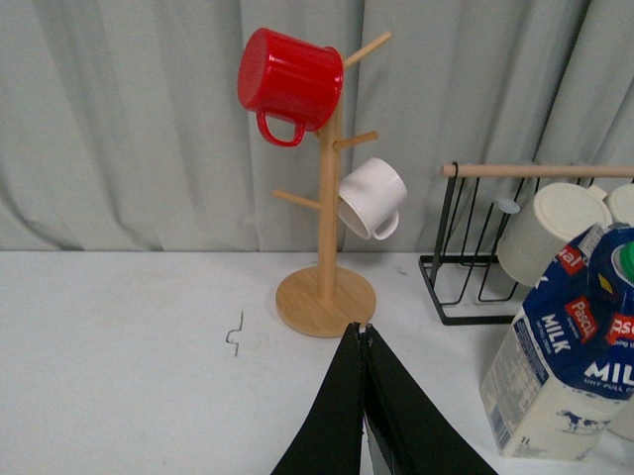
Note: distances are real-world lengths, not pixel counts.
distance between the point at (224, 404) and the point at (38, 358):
21.9 centimeters
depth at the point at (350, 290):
50.6 centimeters
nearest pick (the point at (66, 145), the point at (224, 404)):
the point at (224, 404)
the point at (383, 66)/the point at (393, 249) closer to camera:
the point at (383, 66)
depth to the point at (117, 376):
40.8 centimeters
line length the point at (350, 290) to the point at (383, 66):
26.4 centimeters
